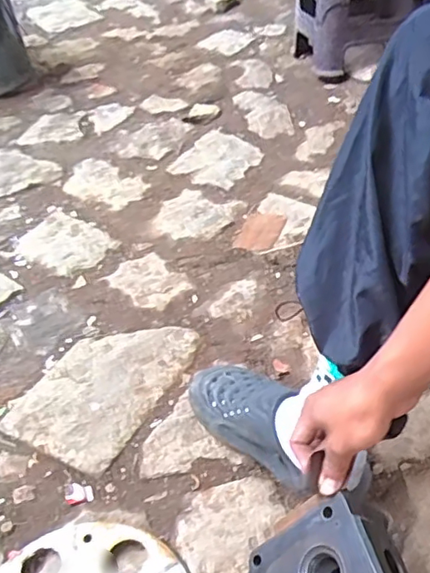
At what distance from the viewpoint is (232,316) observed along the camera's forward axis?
932mm

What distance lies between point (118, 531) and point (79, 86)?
4.020 feet

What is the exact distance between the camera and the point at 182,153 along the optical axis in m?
1.30

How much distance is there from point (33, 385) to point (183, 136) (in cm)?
70.6

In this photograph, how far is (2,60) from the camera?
4.808 ft

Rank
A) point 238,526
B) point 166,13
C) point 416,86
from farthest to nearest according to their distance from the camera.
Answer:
point 166,13 > point 238,526 > point 416,86

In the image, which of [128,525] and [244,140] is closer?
[128,525]

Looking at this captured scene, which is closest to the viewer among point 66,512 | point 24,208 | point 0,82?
point 66,512

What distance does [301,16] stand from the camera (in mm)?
1547

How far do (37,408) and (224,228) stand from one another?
0.49 metres

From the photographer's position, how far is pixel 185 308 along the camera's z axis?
0.96 meters

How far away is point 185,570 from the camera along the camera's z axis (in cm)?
61.8

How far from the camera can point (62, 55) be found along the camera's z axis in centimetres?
170.9

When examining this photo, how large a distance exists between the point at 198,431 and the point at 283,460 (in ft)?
0.49

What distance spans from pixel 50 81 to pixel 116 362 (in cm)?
102.2

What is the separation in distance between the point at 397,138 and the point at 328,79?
106.6 centimetres

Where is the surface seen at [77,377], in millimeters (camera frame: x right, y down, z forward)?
(-199, 138, 853)

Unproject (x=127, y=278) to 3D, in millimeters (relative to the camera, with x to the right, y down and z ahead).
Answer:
(-149, -8, 1032)

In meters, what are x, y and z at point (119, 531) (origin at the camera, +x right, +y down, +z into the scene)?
(-0.114, 0.295, 0.662)

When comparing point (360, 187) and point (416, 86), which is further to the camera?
point (360, 187)

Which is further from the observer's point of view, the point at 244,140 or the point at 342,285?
the point at 244,140

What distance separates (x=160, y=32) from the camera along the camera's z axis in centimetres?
178.7

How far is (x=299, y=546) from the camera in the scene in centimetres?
50.6
